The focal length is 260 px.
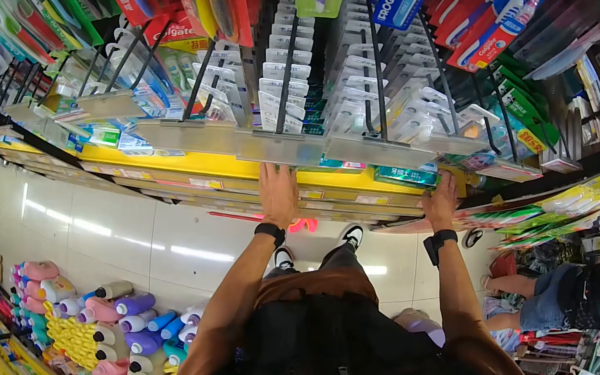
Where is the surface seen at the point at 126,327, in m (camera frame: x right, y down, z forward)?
(-0.828, 0.682, 0.865)

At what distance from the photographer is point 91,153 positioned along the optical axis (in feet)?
1.804

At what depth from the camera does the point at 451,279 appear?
39.8 centimetres

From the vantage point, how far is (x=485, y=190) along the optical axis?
642 mm

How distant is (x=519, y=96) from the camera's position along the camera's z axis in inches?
10.75

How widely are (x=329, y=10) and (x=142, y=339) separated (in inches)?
56.35

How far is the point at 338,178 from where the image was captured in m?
0.590

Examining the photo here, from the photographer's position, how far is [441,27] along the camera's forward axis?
0.210 m

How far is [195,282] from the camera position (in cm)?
123.2

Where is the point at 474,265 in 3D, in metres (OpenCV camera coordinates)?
(1.131, 0.523, 1.315)

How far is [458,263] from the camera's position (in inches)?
16.18

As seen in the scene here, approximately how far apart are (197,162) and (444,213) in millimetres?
582

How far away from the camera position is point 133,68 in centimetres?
32.7

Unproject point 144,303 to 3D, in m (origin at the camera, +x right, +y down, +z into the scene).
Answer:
(-0.823, 0.625, 1.057)
